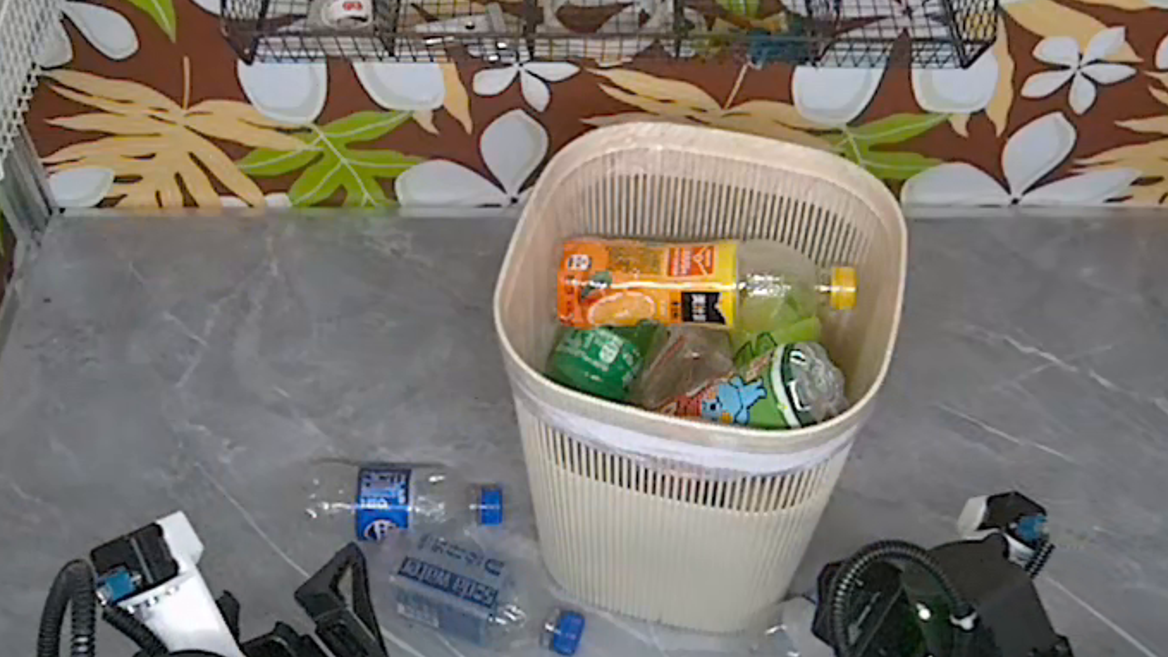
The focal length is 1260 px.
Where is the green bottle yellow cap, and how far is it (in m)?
(601, 358), 0.892 m
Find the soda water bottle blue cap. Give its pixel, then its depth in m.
(456, 587), 0.920 m
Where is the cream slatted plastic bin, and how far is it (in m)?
(673, 549), 0.937 m
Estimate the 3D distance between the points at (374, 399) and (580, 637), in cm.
29.3
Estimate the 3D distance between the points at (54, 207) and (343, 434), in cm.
42.1
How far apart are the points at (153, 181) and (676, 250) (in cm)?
62.6
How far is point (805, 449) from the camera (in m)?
0.722
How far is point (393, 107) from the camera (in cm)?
117.0
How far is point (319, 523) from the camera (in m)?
0.965
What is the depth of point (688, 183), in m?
0.896
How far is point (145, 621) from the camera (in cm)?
64.2
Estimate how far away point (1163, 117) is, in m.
1.172
